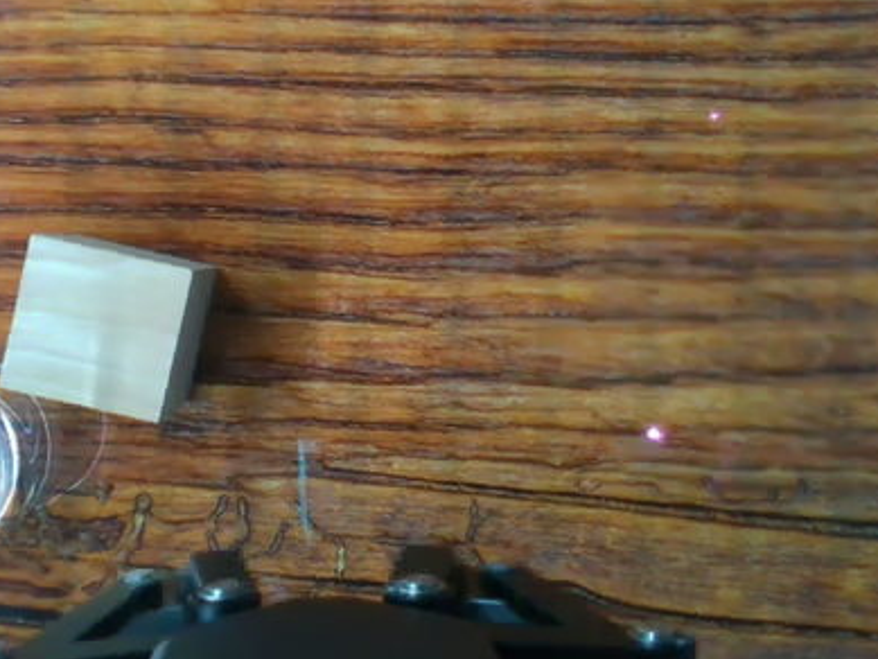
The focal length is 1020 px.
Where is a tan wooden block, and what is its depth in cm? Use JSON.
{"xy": [111, 326], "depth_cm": 36.3}
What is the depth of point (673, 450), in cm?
41.0
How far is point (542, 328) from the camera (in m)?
0.41
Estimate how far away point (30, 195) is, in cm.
42.2
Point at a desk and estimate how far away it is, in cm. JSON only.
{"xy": [630, 222], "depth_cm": 41.2}
